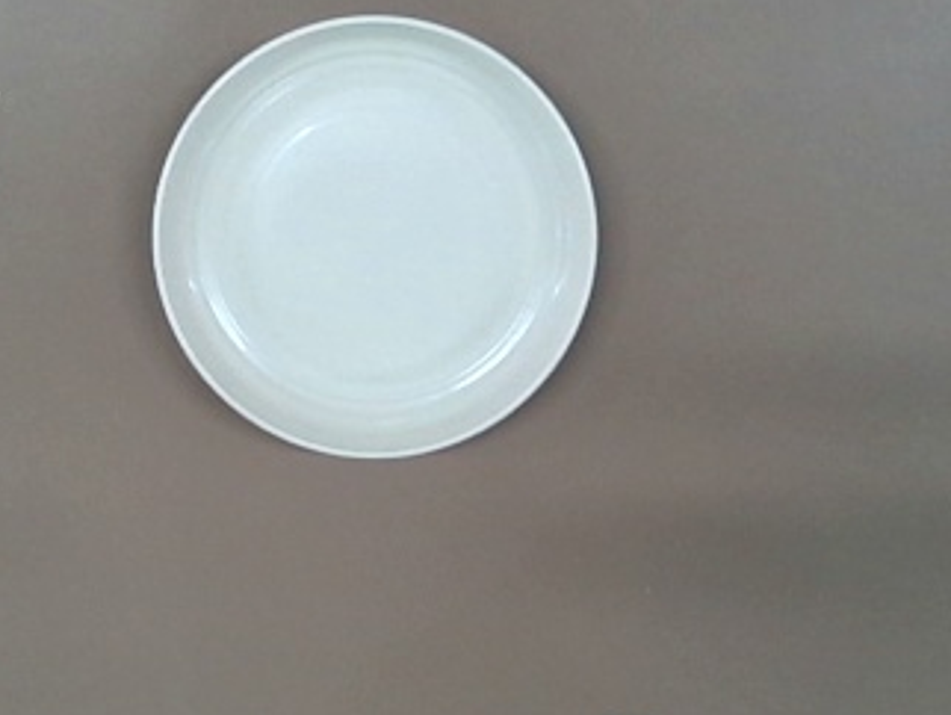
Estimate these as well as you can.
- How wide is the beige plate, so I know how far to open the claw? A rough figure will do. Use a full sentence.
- The beige plate measures 199 millimetres across.
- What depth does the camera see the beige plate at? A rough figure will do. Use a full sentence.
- Seen from the camera, the beige plate lies at a depth of 529 millimetres.
